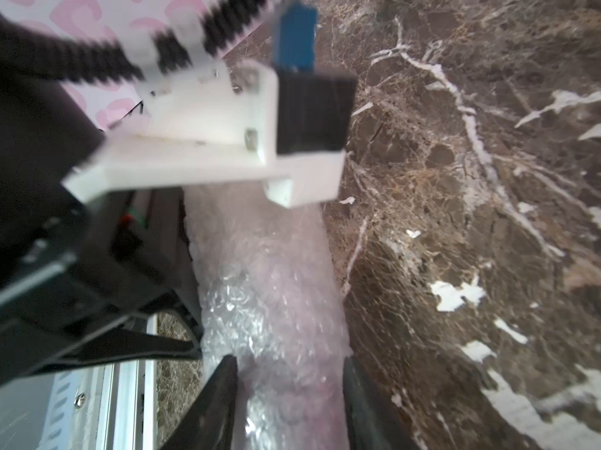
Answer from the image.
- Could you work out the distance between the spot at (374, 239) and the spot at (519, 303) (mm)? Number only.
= 71
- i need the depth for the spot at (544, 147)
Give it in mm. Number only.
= 140
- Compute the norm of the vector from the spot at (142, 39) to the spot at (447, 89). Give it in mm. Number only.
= 191
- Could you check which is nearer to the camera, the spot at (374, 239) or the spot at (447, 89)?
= spot at (374, 239)
